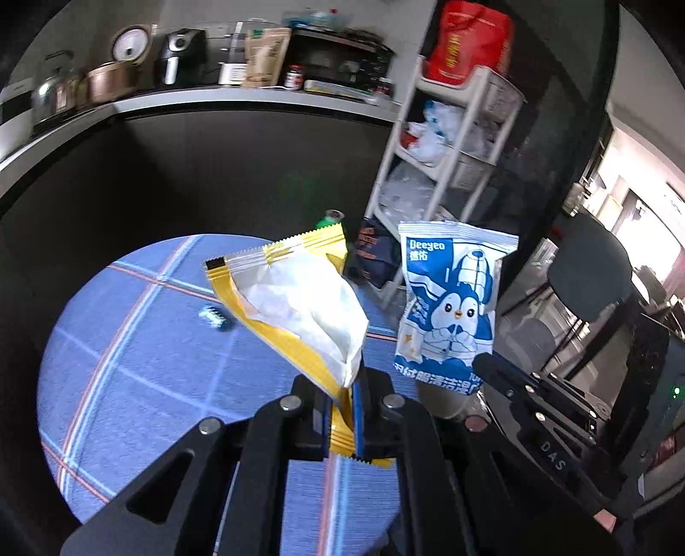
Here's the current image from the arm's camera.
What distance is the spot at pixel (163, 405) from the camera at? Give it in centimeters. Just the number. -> 22.7
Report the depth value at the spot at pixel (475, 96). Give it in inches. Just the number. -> 21.3
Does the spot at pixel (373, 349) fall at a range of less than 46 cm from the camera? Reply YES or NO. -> YES
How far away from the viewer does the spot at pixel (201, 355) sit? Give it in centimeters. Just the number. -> 29.0
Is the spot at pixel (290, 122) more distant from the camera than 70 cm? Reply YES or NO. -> YES
